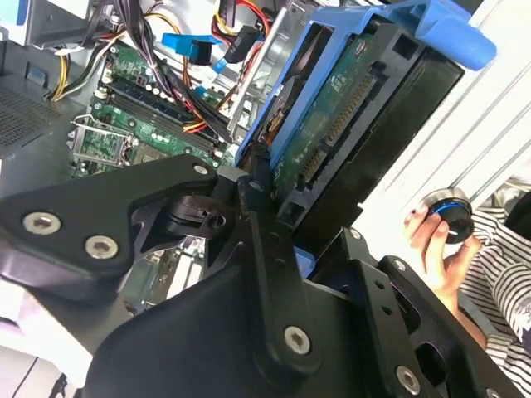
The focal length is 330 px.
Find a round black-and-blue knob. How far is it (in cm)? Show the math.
Position in the image: (449, 211)
Endpoints: (436, 190), (468, 236)
Size in pixels = √((468 − 436)² + (236 − 190)²) = 56 px
Physical size ≈ 7.4 cm
Depth = focal length × physical size / size in pixels = 330 × 7.4 / 56 = 43.6 cm
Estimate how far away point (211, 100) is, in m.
0.390
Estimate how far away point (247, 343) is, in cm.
6.5
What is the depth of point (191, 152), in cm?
42.6
